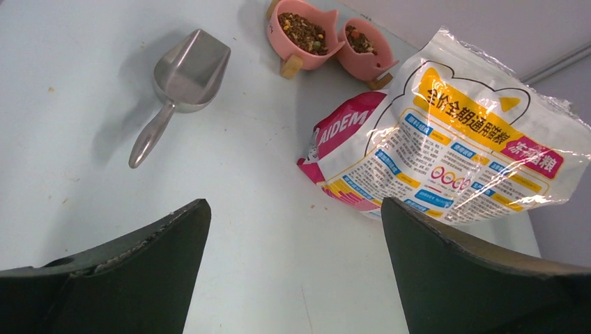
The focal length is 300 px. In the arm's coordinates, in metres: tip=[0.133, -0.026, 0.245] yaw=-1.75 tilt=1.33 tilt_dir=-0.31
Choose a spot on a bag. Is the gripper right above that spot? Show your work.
Bag: at (461, 144)
Where the gripper would land: (195, 259)
Gap right in the picture: about 0.236 m
Gap up in the picture: about 0.117 m
Picture right, in the arm's axes = (cos(yaw), sin(yaw)) = (cos(-1.75), sin(-1.75)) = (-0.178, -0.984)
Picture up, in the arm's axes = (-sin(yaw), cos(yaw)) = (0.984, -0.178)
Move = gap right * picture right + gap up * picture up = 0.236 * (-0.178, -0.984) + 0.117 * (0.984, -0.178) = (0.073, -0.253) m
Target = tip + move = (0.133, -0.026) + (0.073, -0.253) = (0.206, -0.279) m
Distance to move = sqrt(0.073^2 + (-0.253)^2) = 0.263 m
Lined up (within 0.02 m)? 0.263 >= 0.02, so no
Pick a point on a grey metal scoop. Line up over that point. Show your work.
Grey metal scoop: at (189, 69)
Where the gripper would land: (195, 259)
Gap right in the picture: about -0.044 m
Gap up in the picture: about 0.250 m
Picture right, in the arm's axes = (cos(yaw), sin(yaw)) = (cos(-1.75), sin(-1.75)) = (-0.178, -0.984)
Picture up, in the arm's axes = (-sin(yaw), cos(yaw)) = (0.984, -0.178)
Move = gap right * picture right + gap up * picture up = -0.044 * (-0.178, -0.984) + 0.250 * (0.984, -0.178) = (0.254, -0.001) m
Target = tip + move = (0.133, -0.026) + (0.254, -0.001) = (0.387, -0.027) m
Distance to move = sqrt(0.254^2 + (-0.001)^2) = 0.254 m
Lined up before moving (within 0.02 m)? 0.254 >= 0.02, so no
